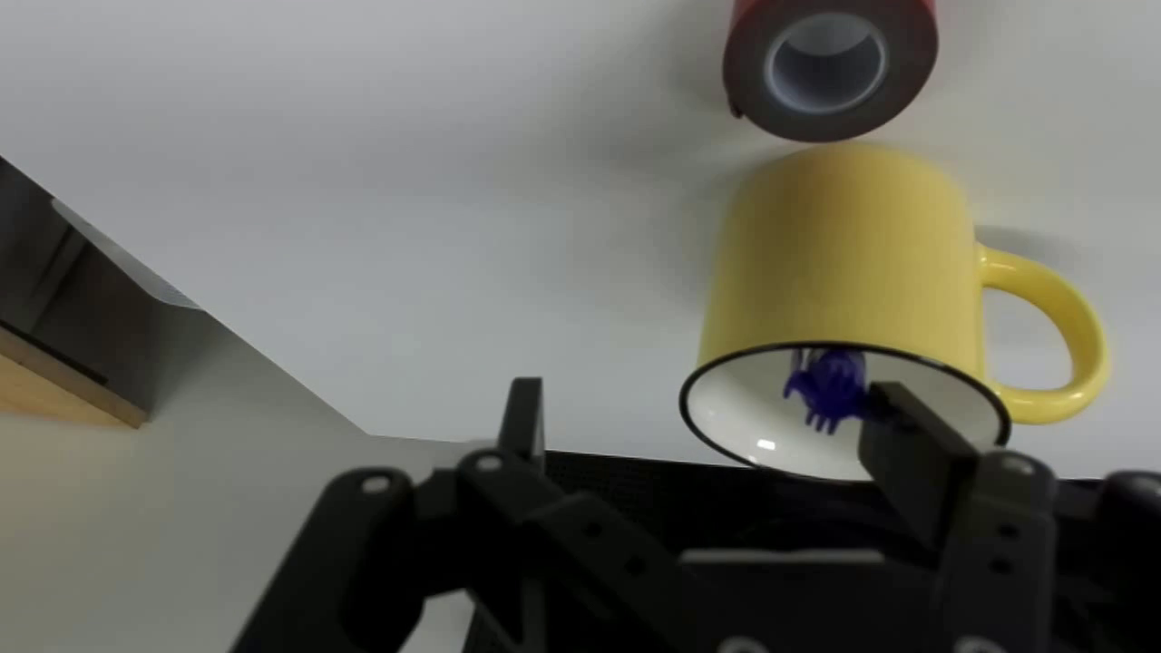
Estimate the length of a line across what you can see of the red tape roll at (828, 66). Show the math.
Physical size ≈ 5.2 cm
Edges: (724, 71), (931, 71)
Size in the image = 931 - 724 = 207 px
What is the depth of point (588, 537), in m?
0.091
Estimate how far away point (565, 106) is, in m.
0.237
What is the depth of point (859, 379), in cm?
19.1
